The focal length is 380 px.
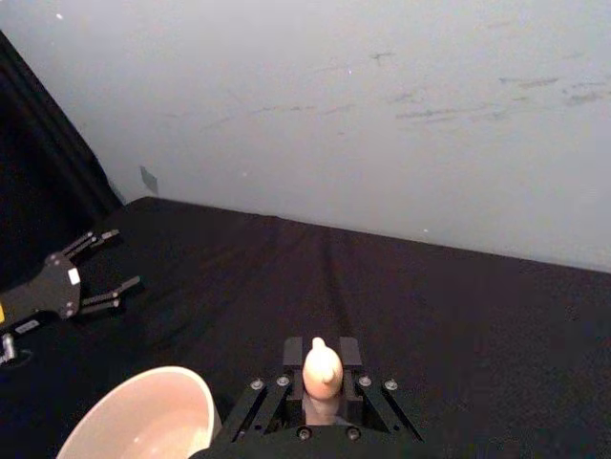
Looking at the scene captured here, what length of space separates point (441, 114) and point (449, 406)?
0.830 feet

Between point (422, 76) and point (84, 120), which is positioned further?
point (84, 120)

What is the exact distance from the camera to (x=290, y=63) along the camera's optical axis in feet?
1.348

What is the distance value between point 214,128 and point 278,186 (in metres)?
0.131

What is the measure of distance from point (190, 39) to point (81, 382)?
1.456ft

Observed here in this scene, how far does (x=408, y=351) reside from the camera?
0.342 metres

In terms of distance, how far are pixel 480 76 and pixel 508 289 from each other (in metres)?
0.198

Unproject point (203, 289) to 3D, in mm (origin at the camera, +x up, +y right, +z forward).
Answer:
(-82, -138, 519)

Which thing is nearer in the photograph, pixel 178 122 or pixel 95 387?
pixel 95 387

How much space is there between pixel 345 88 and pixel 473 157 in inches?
5.74

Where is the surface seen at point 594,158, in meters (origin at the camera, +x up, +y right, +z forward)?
(0.057, 0.232, 0.297)

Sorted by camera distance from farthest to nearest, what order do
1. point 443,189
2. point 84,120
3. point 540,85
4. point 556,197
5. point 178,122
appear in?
point 84,120 > point 178,122 > point 443,189 > point 556,197 > point 540,85

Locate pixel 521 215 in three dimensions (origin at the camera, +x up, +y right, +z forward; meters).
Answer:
(0.014, 0.213, 0.365)

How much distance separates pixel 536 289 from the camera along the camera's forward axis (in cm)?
35.0

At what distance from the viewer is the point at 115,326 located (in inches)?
20.27

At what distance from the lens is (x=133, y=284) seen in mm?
374

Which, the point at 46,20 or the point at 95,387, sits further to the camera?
the point at 46,20

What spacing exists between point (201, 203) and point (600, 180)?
62.0 cm

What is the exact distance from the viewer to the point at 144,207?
2.690 ft

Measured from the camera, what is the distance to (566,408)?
266mm

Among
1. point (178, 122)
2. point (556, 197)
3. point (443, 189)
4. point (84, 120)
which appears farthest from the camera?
point (84, 120)

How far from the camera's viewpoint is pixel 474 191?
14.92 inches

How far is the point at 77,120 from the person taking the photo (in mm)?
840
